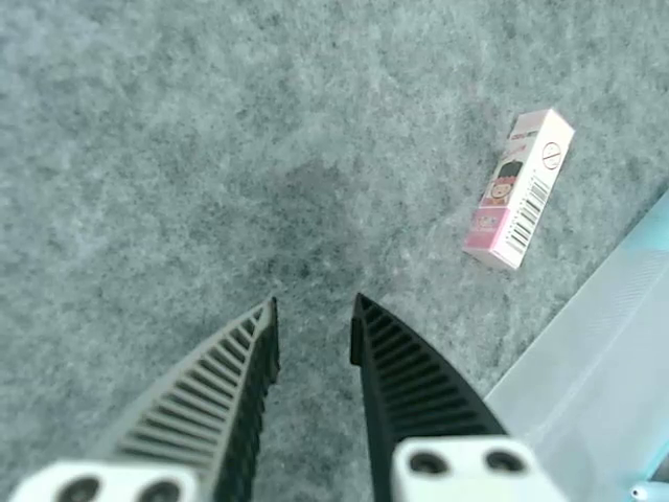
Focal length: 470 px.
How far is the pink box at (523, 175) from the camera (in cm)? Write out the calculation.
Actual size ≈ 7.2 cm
Edge pixels: (487, 263), (551, 109)
Size in the image = √((551 − 487)² + (263 − 109)²) = 167 px
Depth = focal length × actual size ÷ size in the image = 470 × 7.2 ÷ 167 = 20.3 cm
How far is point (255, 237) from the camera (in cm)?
16.2
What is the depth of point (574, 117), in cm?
23.3
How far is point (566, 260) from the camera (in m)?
0.235
